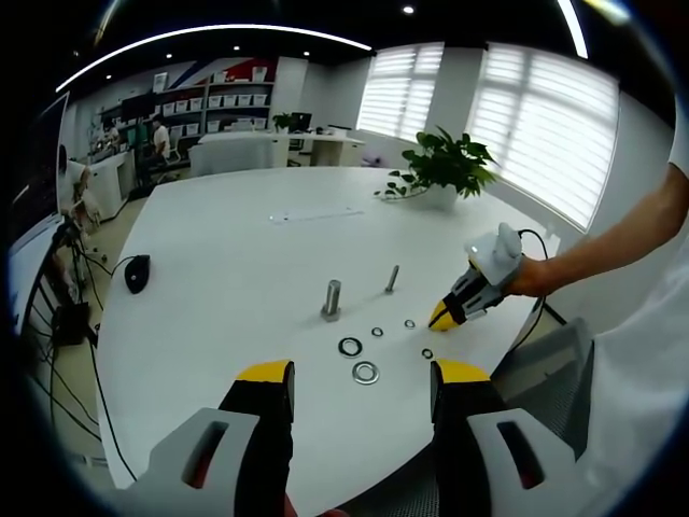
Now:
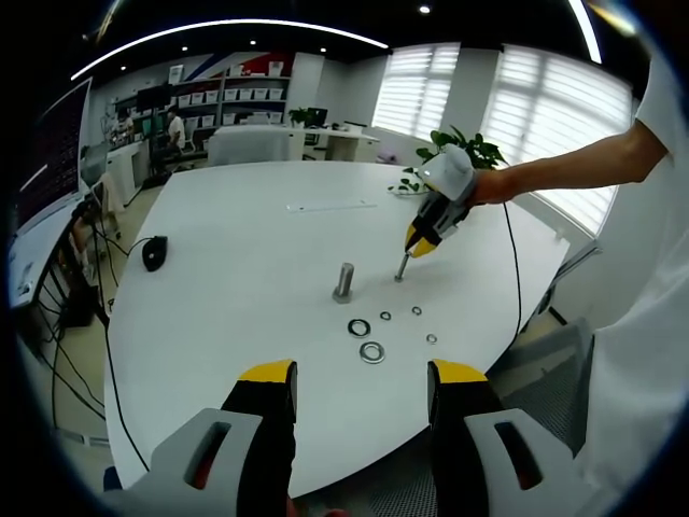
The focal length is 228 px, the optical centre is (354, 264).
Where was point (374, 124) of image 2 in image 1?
[358, 127]
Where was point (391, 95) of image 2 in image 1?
[375, 97]
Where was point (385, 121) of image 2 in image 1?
[370, 123]
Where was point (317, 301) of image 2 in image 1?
[304, 320]
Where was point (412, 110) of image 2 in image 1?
[397, 111]
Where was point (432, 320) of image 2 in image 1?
[426, 333]
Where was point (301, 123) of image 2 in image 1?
[286, 128]
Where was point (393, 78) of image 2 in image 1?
[377, 79]
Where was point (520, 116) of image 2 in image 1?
[506, 114]
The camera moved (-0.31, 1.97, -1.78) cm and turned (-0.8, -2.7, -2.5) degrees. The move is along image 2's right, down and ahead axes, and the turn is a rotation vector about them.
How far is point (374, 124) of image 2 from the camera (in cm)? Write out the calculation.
Same point in image 1: (358, 127)
Lens distortion: too large to triangulate
Estimated depth ≈ 406.6 cm
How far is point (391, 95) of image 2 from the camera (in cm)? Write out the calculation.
Same point in image 1: (375, 97)
Lens distortion: too large to triangulate
Estimated depth ≈ 349.0 cm
